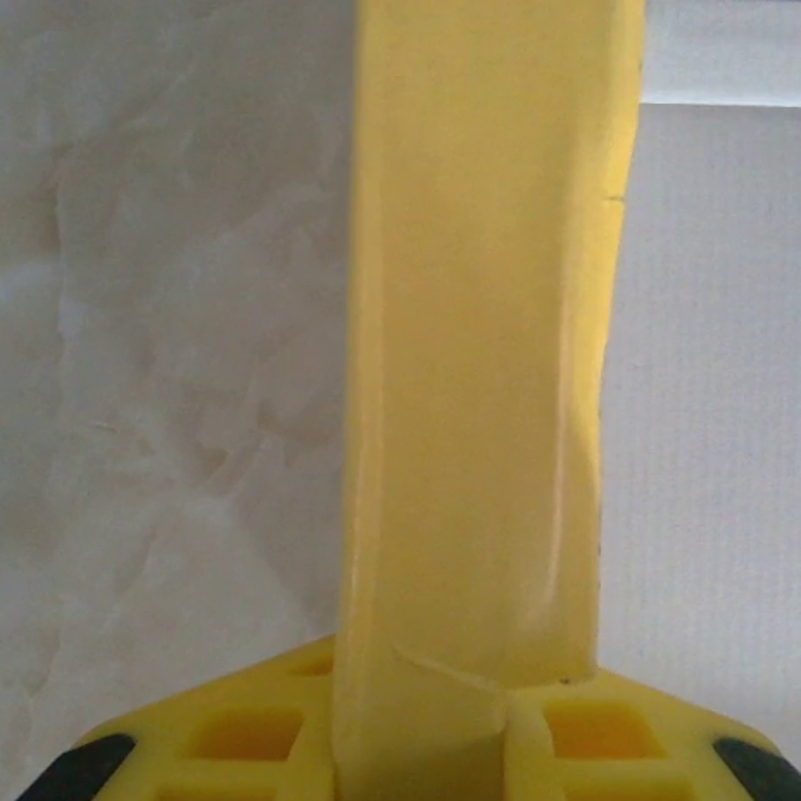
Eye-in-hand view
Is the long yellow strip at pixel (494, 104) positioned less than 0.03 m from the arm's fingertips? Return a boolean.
False

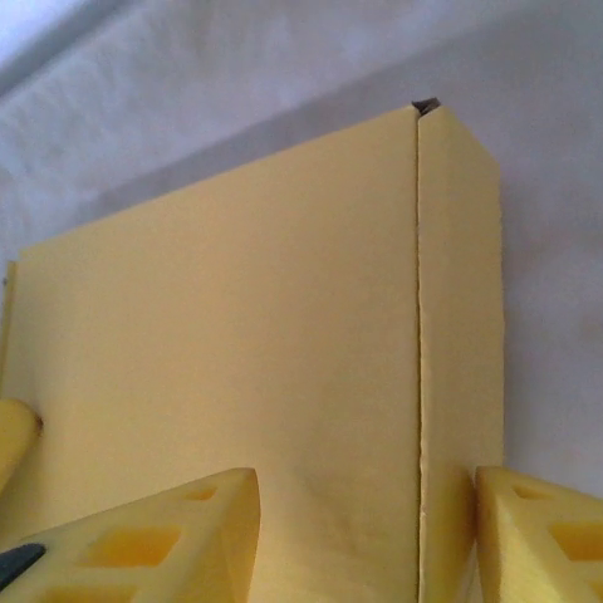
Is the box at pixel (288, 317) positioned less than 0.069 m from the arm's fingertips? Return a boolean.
True

